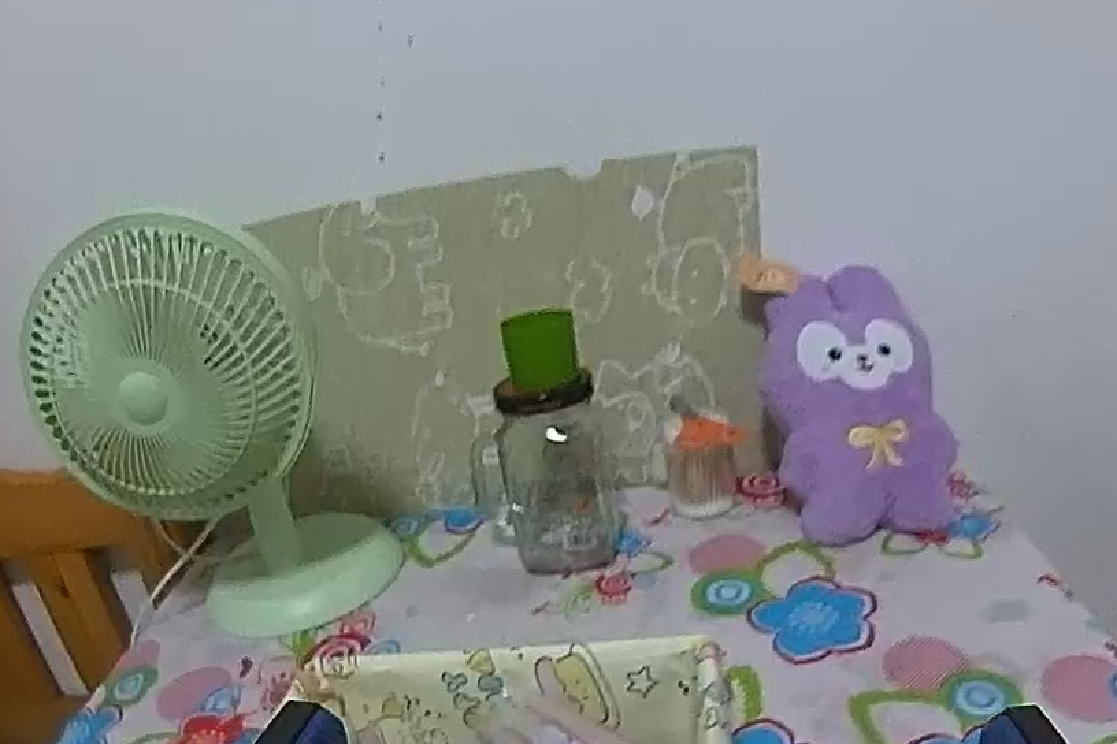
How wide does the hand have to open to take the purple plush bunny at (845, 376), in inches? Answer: 4.7 in.
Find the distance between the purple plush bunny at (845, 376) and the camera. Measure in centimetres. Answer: 61.2 cm.
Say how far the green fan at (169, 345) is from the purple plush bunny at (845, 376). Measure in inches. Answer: 18.4 in.
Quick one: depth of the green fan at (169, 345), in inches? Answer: 17.6 in.
